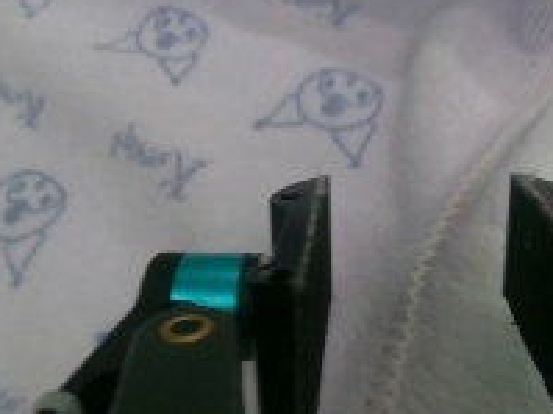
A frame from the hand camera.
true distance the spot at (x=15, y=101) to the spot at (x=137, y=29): 0.03 metres
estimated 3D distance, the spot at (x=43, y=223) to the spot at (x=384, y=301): 0.07 metres
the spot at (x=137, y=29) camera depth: 0.15 metres
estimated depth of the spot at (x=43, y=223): 0.13 metres
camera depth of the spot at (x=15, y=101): 0.15 metres
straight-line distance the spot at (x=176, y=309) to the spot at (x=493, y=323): 0.06 metres
